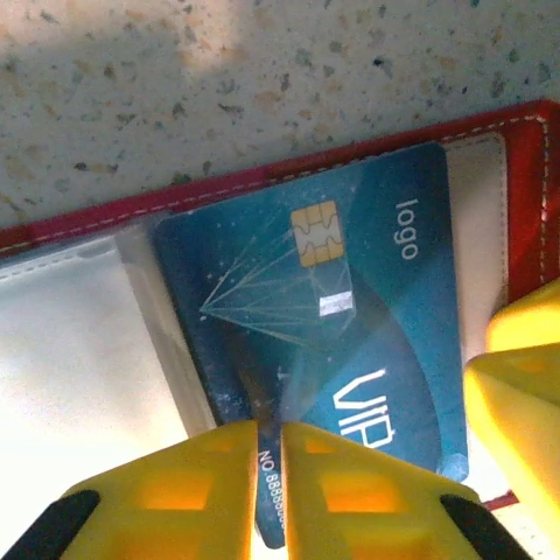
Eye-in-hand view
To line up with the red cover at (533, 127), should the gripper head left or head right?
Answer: right
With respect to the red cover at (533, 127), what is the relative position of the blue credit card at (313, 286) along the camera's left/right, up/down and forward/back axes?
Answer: left by 0.043 meters, down by 0.031 meters, back by 0.001 meters
